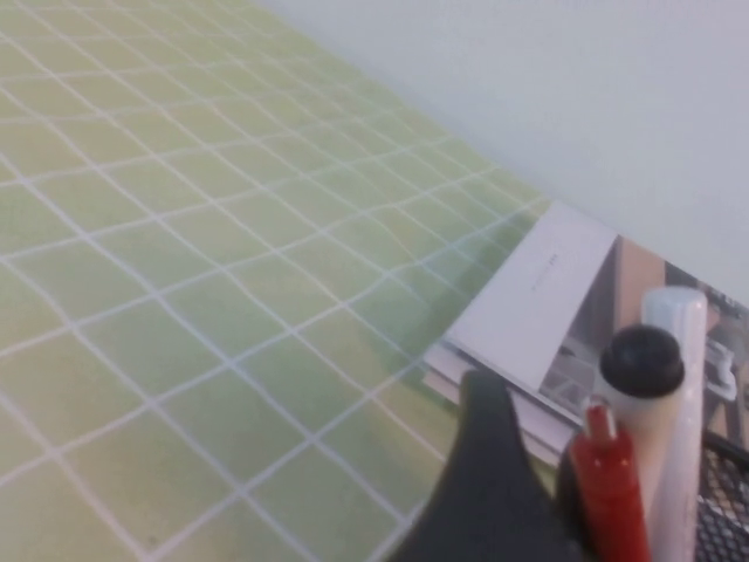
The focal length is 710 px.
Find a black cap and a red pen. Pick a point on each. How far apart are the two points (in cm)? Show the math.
Black cap: pixel (640, 376), depth ~ 13.7 cm
Red pen: pixel (611, 497), depth ~ 14.2 cm
Offset across the image ~ 2.5 cm
Depth offset = 14.2 - 13.7 = 0.5 cm
Straight-line distance = sqrt(offset across the image**2 + depth offset**2) = sqrt(2.5**2 + 0.5**2) = 2.5 cm
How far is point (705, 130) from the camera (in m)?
0.493
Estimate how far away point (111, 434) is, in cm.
24.7
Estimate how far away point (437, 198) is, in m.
0.490
